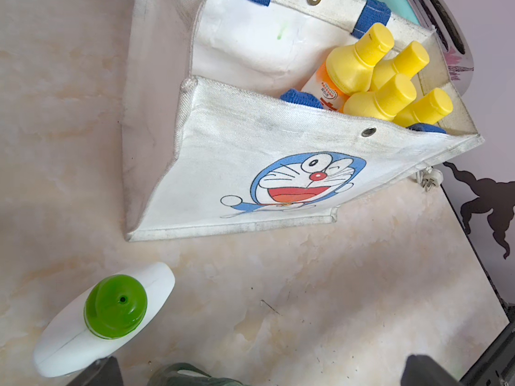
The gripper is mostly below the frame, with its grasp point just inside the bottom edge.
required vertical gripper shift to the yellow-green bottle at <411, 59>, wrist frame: 66 millimeters up
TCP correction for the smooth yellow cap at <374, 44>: 108 millimeters right / 80 millimeters up
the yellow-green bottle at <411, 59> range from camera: 318 millimeters
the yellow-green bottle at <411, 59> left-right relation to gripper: right
